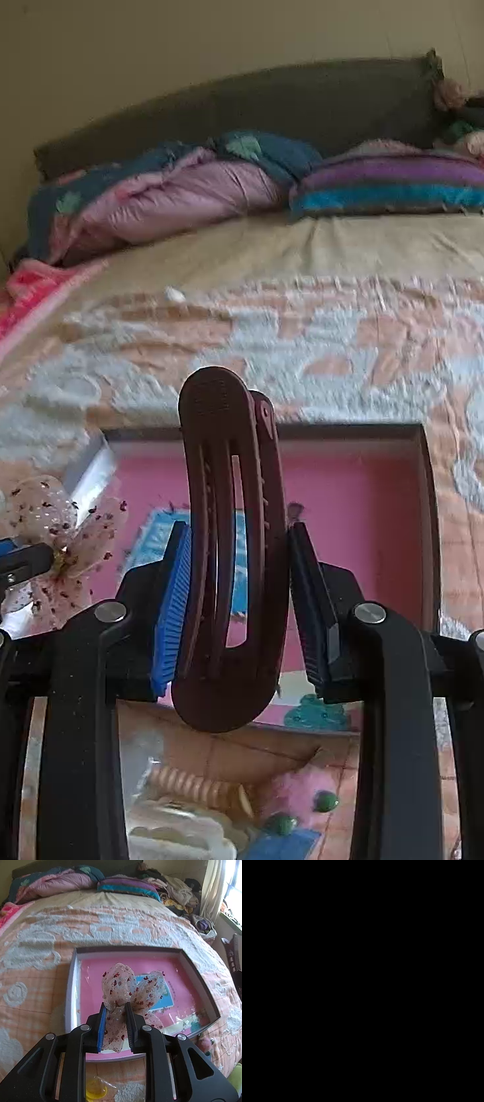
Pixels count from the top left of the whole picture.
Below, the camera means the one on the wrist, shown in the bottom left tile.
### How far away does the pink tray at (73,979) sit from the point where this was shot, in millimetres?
206 millimeters.

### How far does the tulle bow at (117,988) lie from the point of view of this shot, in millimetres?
115 millimeters.

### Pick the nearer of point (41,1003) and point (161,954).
Point (41,1003).

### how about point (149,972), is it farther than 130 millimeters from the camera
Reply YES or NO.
YES.

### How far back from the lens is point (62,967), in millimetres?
240 millimeters.

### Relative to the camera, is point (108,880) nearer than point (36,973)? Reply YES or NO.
NO.

